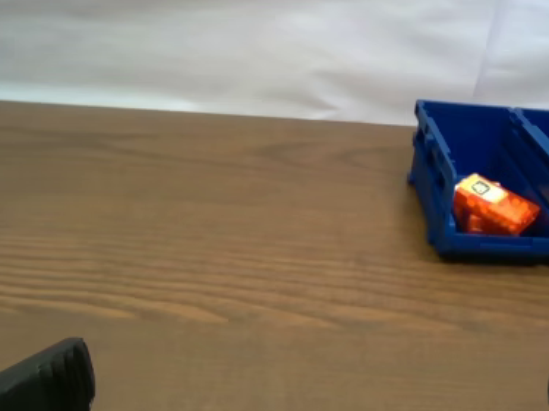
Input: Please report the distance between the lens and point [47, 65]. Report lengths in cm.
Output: approx. 58.9 cm
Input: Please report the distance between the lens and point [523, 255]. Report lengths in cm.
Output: approx. 36.1 cm
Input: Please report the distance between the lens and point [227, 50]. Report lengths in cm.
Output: approx. 55.6 cm
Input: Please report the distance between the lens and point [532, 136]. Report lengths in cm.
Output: approx. 39.0 cm
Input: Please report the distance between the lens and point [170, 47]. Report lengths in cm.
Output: approx. 56.1 cm
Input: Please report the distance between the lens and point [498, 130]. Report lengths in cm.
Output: approx. 45.0 cm
